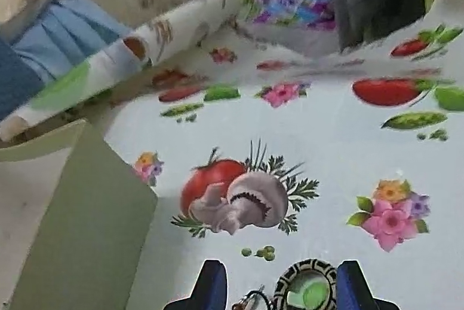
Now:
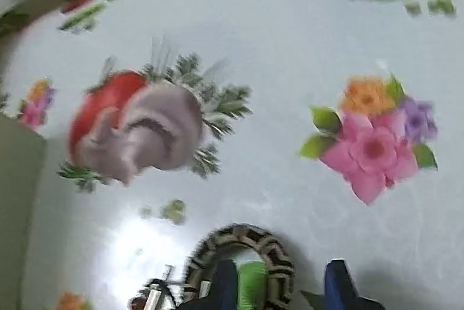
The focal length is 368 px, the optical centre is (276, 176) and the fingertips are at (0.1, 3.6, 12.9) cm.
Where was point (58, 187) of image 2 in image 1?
[173, 231]
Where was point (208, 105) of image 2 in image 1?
[290, 189]
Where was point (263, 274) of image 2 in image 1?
[327, 287]
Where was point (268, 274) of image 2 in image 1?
[330, 287]
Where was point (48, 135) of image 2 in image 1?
[159, 194]
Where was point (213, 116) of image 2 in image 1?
[293, 196]
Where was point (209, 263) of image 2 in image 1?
[292, 280]
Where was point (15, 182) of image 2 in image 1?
[136, 223]
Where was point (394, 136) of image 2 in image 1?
[404, 214]
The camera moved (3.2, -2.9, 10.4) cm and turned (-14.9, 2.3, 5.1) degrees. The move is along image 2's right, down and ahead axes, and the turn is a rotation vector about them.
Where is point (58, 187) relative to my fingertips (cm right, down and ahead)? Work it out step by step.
In image 1: (173, 231)
Lens distortion: too large to triangulate
Estimated depth ≈ 19.3 cm
Right of the camera ≈ -13.1 cm
Down from the camera ≈ 0.6 cm
From the fingertips = (right, down, depth) - fingertips = (-13.1, 0.6, 19.3) - (0.1, 3.6, 12.9) = (-13.2, -3.0, 6.4) cm
Would closing now pinch that exact spot? no
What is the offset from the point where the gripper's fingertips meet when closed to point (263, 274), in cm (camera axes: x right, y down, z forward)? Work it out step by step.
In image 1: (327, 287)
Lens distortion: small
Without the rotation = (327, 287) rotated by (14.9, -2.3, -5.1) degrees = (315, 184)
Shift in y = 184 - 274 = -90 px
Pixels from centre = 184 - 176 = 8 px
Depth = (focal length × move down - pixels from centre × move ahead) / shift = (368 × (-2.9) - 8 × 10.4) / (-90) = (-1067.2 - 83.2) / (-90) = -1150.4 / (-90) = 12.8 cm
Right of the camera = (x - centre x) × depth / focal length = (263 - 276) × 12.8 / 368 = -0.5 cm
Down from the camera = (y - centre y) × depth / focal length = (274 - 176) × 12.8 / 368 = 3.4 cm
From the fingertips = (right, down, depth) - fingertips = (-0.5, 3.4, 12.8) - (0.1, 3.6, 12.9) = (-0.6, -0.2, -0.1) cm
Would closing now pinch that exact spot? yes
